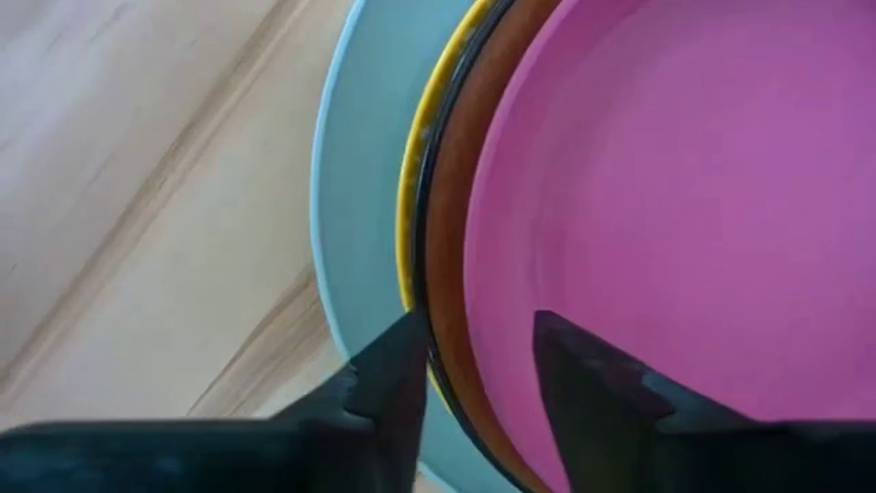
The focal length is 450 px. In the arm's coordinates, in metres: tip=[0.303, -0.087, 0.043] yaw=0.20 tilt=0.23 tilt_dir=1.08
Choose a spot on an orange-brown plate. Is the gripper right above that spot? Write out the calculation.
Orange-brown plate: at (448, 234)
Spot straight below the gripper: (474, 316)
Offset right in the image ≈ -0.007 m
Offset up in the image ≈ 0.022 m
Image right, in the arm's axes = (cos(yaw), sin(yaw)) = (cos(0.20), sin(0.20)) = (0.980, 0.199)
Image up, in the arm's axes = (-sin(yaw), cos(yaw)) = (-0.199, 0.980)
Move = offset right × image right + offset up × image up = -0.007 × (0.980, 0.199) + 0.022 × (-0.199, 0.980) = (-0.011, 0.020) m
Target = tip + move = (0.303, -0.087) + (-0.011, 0.020) = (0.292, -0.067) m
Distance to move = √((-0.011)² + 0.020²) = 0.023 m
Lined up (within 0.02 m)? 0.023 ≥ 0.02, so no
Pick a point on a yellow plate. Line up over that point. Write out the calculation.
Yellow plate: at (409, 192)
Spot straight below the gripper: (474, 316)
Offset right in the image ≈ -0.016 m
Offset up in the image ≈ 0.033 m
Image right, in the arm's axes = (cos(yaw), sin(yaw)) = (cos(0.20), sin(0.20)) = (0.980, 0.199)
Image up, in the arm's axes = (-sin(yaw), cos(yaw)) = (-0.199, 0.980)
Move = offset right × image right + offset up × image up = -0.016 × (0.980, 0.199) + 0.033 × (-0.199, 0.980) = (-0.022, 0.029) m
Target = tip + move = (0.303, -0.087) + (-0.022, 0.029) = (0.281, -0.058) m
Distance to move = √((-0.022)² + 0.029²) = 0.036 m
Lined up to begin with (within 0.02 m)? 0.036 ≥ 0.02, so no
